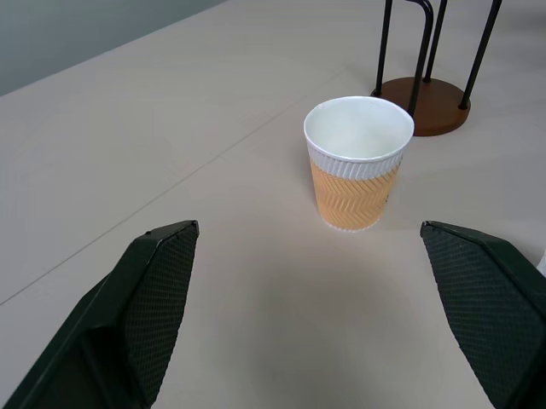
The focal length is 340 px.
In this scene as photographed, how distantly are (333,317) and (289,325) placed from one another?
0.031 m

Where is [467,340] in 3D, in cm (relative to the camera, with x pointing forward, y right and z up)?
(8.0, 4.6, -3.2)

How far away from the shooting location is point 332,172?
22.2 cm

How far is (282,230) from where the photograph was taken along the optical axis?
28.9cm

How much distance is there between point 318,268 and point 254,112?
0.235 metres

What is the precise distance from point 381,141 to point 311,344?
0.153m

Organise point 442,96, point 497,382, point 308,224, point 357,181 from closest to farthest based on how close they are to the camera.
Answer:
point 497,382 → point 357,181 → point 308,224 → point 442,96

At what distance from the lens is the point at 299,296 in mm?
247

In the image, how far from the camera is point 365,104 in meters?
0.250

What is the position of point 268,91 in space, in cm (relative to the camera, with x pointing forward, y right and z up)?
(44.4, -0.8, 15.2)

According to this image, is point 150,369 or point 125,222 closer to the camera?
point 150,369

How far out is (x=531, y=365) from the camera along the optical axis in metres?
0.061

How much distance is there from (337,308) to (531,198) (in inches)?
7.37

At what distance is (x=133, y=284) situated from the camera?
6.4 cm

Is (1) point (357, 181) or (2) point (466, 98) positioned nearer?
(1) point (357, 181)

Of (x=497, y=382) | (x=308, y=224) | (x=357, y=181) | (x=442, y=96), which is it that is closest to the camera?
(x=497, y=382)

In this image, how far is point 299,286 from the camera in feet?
0.825

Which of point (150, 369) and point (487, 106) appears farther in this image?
point (487, 106)

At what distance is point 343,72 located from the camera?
45.1 centimetres

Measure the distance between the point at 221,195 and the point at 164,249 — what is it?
254mm

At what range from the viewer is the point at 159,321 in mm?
73

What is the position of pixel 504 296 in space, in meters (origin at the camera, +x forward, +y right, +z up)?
(0.067, 0.046, -0.018)

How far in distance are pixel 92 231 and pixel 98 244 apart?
0.068 feet
